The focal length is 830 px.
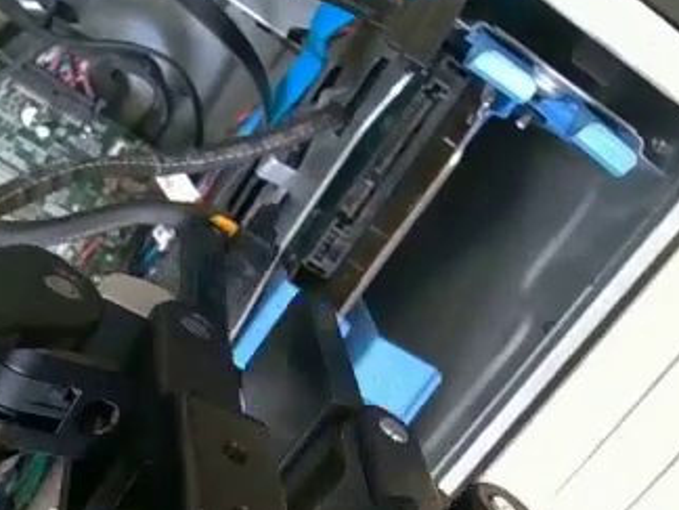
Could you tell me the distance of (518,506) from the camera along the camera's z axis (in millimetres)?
124

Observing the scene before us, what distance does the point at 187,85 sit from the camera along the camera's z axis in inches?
13.04

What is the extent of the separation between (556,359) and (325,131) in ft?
0.272

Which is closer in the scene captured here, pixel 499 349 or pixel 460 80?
pixel 460 80

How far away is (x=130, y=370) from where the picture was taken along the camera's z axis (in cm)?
11.0

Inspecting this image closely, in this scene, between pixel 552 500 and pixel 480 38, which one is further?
pixel 552 500

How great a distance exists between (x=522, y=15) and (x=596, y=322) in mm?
75

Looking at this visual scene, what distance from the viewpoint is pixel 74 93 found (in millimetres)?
315

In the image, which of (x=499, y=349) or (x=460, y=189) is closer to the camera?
(x=499, y=349)

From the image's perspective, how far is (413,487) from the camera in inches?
4.44

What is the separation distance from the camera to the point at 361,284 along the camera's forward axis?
0.723ft

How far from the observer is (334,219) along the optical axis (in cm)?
21.3

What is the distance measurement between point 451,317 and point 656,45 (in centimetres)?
10.6

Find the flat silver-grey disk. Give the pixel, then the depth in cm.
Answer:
(386, 181), 21.3 cm

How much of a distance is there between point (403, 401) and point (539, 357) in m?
0.036

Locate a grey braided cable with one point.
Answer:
(91,221)

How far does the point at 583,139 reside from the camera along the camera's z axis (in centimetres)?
20.6

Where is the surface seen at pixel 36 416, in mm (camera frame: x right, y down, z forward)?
(-39, 21, 103)

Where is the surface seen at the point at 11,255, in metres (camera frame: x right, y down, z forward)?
(-0.044, 0.000, 0.108)
